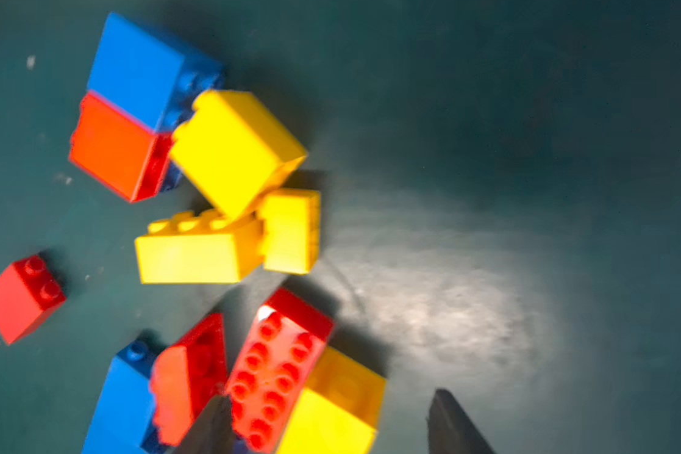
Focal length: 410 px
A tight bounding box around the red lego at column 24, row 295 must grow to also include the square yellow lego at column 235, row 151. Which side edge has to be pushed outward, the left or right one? right
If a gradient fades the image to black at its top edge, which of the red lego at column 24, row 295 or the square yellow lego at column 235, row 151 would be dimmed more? the square yellow lego
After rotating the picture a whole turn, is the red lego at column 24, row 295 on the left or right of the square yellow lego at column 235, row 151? left
